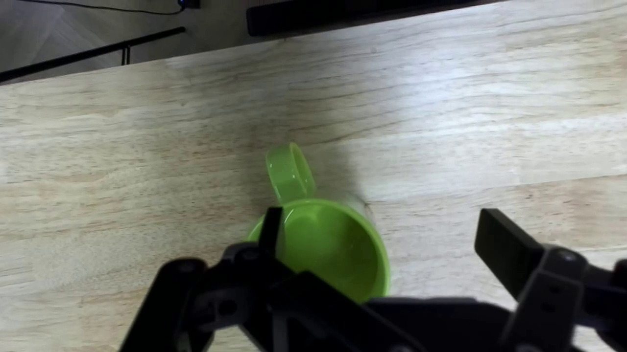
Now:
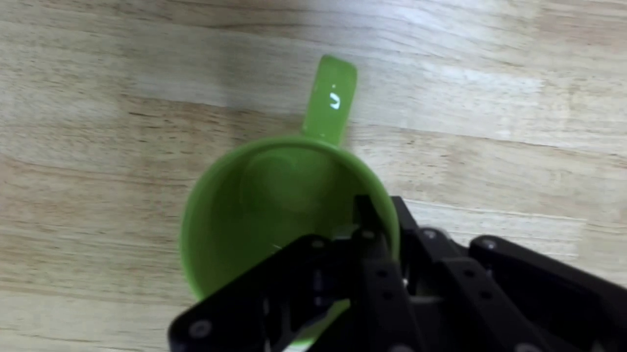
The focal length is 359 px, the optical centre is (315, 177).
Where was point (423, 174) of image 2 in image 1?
[550, 223]
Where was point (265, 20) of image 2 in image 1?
[370, 125]
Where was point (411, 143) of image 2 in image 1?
[530, 197]
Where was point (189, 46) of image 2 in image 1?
[311, 161]
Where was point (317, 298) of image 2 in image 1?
on the gripper
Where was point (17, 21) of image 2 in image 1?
[179, 175]
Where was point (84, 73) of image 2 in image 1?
[232, 203]
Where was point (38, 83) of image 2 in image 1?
[198, 219]
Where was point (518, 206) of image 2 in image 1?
out of view
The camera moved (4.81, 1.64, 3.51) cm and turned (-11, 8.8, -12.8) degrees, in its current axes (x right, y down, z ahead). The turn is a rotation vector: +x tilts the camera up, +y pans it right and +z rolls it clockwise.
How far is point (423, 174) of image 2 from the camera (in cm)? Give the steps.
Same point in image 1: (550, 223)
Lens distortion: small
Without the rotation = (550, 223) rotated by (11, -8.8, 12.8) degrees = (468, 194)
Disparity in x = 468 - 423 = 45 px
Pixels from centre = 468 - 315 = 153 px
Depth = (focal length * move right - pixels from centre * move ahead) / disparity = (359 * 4.81 - 153 * 3.51) / 45 = (1726.79 - 537.03) / 45 = 1189.76 / 45 = 26.4 cm
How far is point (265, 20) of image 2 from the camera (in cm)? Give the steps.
Same point in image 1: (370, 125)
Lens distortion: small
Without the rotation = (370, 125) rotated by (11, -8.8, 12.8) degrees = (334, 61)
Disparity in x = 334 - 265 = 69 px
Pixels from centre = 334 - 315 = 19 px
Depth = (focal length * move right - pixels from centre * move ahead) / disparity = (359 * 4.81 - 19 * 3.51) / 69 = (1726.79 - 66.69) / 69 = 1660.1 / 69 = 24.1 cm
